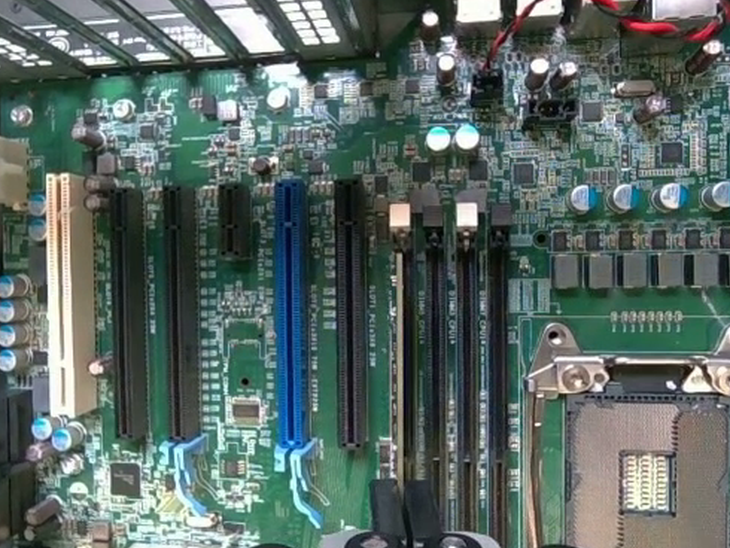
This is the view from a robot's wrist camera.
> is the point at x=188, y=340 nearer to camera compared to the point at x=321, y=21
no
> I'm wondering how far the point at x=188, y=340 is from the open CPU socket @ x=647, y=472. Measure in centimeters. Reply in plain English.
approx 16.2 cm
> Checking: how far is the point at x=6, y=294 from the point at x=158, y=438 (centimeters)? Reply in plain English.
About 7.8 cm, straight-line.
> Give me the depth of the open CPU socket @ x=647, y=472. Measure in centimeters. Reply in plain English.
Somewhere near 19.1 cm.
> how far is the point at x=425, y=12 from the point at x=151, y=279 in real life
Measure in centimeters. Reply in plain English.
Close to 13.5 cm.
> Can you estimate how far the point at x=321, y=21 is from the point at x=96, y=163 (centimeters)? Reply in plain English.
I'd say 10.3 cm.
